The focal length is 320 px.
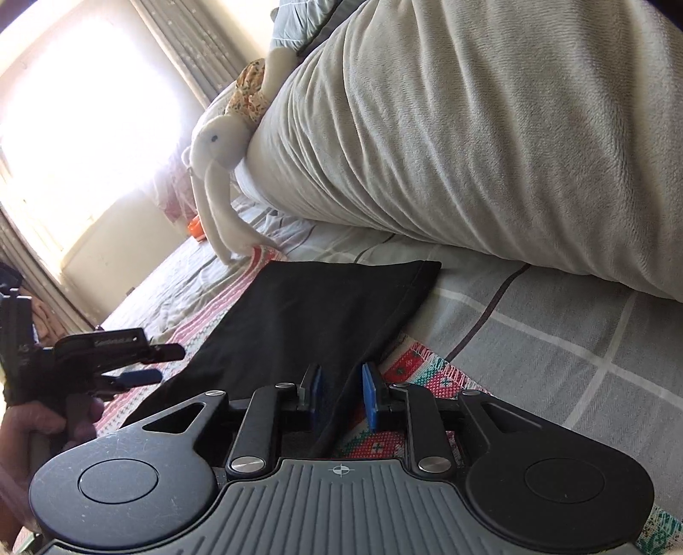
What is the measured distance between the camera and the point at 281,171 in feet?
0.901

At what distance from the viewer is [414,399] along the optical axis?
87 millimetres

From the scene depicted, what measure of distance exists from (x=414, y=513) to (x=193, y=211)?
217.7 centimetres

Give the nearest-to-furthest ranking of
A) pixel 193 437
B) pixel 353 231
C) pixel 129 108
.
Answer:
pixel 193 437 < pixel 353 231 < pixel 129 108

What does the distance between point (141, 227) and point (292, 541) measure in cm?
236.3

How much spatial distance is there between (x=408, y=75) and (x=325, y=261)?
0.692ft

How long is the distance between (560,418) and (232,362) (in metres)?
0.209

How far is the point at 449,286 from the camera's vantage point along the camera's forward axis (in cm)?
18.3

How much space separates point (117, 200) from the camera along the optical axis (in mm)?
1734

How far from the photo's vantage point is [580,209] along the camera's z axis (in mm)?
72

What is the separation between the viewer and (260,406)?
0.082 meters

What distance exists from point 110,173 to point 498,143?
253.8cm

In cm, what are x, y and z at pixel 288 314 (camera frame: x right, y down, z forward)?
(-4.1, 1.4, 23.6)

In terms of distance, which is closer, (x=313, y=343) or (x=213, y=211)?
(x=313, y=343)

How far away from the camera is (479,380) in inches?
5.06

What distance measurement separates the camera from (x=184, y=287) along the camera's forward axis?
0.573 meters

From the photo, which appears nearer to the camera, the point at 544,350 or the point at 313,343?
the point at 544,350

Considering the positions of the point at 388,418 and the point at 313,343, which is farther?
the point at 313,343

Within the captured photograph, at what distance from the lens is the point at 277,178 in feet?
0.966

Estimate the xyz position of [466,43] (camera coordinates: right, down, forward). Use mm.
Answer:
(38, -78, 70)

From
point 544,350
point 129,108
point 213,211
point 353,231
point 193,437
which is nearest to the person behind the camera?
point 193,437

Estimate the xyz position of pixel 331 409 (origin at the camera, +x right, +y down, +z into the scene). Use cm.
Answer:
(-0.6, 5.4, 14.5)

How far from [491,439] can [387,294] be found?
0.144 metres
